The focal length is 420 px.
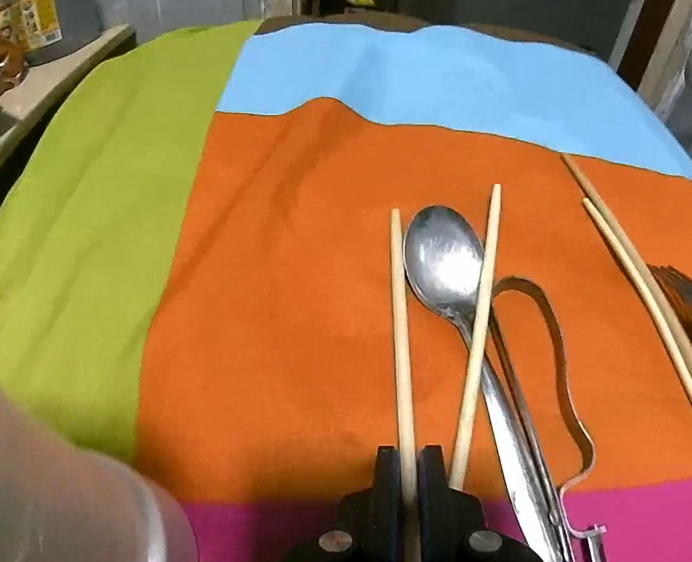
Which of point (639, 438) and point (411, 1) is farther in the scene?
point (411, 1)

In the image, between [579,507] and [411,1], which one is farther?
[411,1]

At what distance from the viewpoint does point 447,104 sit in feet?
0.777

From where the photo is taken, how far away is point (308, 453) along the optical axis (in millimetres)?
118

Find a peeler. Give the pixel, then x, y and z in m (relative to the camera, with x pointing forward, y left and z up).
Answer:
(561, 374), at (0.134, -0.077, -0.032)

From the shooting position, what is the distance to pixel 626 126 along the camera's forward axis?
24.4 centimetres

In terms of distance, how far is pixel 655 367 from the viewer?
134 mm

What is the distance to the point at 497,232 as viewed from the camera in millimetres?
175

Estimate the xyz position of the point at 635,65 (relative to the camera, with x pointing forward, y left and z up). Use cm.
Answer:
(64.1, -57.2, 49.2)

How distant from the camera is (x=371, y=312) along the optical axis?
149 millimetres

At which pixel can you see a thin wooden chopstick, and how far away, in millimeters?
(402, 327), 144 millimeters

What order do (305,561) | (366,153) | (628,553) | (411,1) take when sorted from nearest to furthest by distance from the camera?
(305,561) → (628,553) → (366,153) → (411,1)

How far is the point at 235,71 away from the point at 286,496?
258 millimetres

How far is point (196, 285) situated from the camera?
0.509ft

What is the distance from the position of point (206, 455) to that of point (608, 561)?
0.440ft

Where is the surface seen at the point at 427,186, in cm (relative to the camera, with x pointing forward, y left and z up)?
(19.0, -3.7, 4.5)

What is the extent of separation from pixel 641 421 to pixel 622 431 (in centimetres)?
1.1

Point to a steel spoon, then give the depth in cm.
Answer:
(443, 262), 15.5 cm

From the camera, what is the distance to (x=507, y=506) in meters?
0.107

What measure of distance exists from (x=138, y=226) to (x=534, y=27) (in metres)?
1.075
